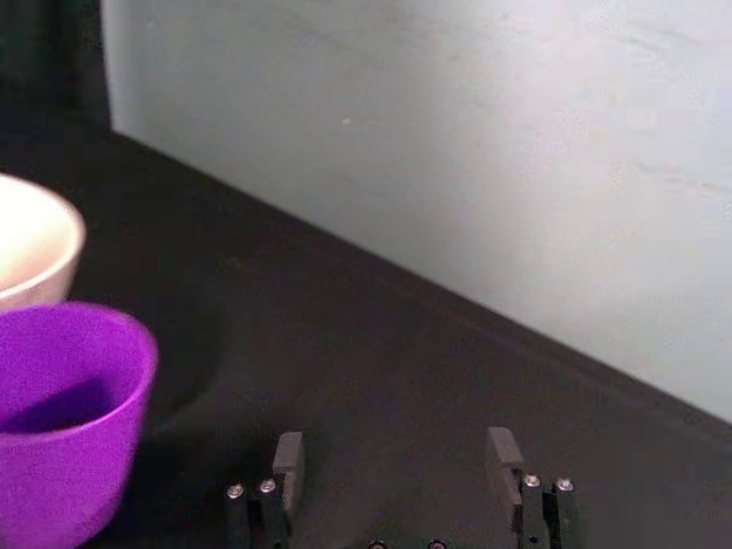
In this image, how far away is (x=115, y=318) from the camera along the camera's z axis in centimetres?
17.9

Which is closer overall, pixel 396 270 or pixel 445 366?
pixel 445 366

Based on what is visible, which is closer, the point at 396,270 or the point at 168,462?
the point at 168,462

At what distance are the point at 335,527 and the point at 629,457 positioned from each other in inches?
8.94

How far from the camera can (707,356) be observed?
0.67m

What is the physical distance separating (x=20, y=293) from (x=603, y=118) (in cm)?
64.8

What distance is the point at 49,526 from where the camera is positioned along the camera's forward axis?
161 mm

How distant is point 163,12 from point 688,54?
78.8 centimetres

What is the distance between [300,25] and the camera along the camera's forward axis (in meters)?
0.70

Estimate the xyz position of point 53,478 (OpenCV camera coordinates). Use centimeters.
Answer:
(-9.6, 6.3, 14.0)

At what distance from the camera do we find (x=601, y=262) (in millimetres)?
670

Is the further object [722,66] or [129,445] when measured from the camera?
[722,66]

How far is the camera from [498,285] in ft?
2.44

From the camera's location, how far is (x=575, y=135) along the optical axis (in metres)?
0.62

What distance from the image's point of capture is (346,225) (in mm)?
806

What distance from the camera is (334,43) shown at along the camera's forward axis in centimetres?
69.4

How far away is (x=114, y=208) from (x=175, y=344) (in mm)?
175

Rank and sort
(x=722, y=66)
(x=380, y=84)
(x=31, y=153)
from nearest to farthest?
(x=31, y=153), (x=722, y=66), (x=380, y=84)

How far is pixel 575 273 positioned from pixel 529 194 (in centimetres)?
13.9

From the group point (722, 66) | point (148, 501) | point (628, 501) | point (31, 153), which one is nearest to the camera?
point (148, 501)

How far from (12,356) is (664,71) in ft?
2.25

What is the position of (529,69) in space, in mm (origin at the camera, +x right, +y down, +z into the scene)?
(218, -272, 610)

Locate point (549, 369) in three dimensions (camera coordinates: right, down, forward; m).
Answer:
(0.153, 0.079, 0.383)
